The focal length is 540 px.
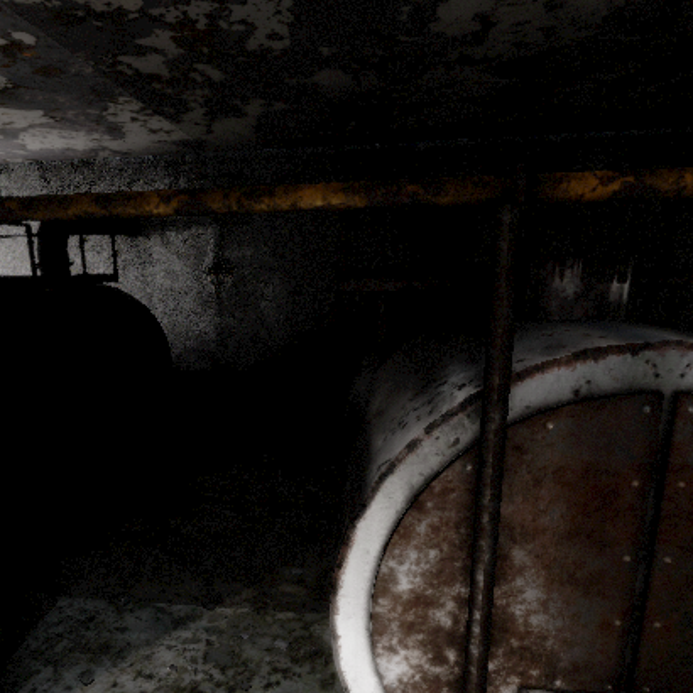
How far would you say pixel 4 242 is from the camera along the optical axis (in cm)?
1452

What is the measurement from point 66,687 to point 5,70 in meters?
8.08

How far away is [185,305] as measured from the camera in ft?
48.5

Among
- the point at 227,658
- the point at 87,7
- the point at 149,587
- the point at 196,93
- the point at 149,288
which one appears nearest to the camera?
the point at 227,658

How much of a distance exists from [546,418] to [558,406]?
94 millimetres

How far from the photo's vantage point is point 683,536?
3277 mm

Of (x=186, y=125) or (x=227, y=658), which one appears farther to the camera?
(x=186, y=125)

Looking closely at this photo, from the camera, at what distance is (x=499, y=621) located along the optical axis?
11.1ft

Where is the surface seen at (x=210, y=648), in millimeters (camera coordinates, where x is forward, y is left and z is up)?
(5636, 1537, -3381)

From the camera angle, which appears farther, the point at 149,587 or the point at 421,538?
the point at 149,587

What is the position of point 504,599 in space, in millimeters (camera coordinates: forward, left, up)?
(3355, -944, -1566)

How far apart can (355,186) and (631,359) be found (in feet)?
5.85

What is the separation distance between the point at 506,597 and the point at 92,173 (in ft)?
48.5

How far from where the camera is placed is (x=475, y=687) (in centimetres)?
291

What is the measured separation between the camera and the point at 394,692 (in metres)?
3.48

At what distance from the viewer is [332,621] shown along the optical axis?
11.3ft

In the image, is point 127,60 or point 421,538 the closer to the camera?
point 421,538

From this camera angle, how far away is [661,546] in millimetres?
3289

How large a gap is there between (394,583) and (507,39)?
7203mm

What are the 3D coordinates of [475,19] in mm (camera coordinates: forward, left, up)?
(7002, -1449, 3828)

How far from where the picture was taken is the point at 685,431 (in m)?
3.18

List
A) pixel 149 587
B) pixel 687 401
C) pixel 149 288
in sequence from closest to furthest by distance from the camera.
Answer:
pixel 687 401 < pixel 149 587 < pixel 149 288

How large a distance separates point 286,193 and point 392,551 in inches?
86.2
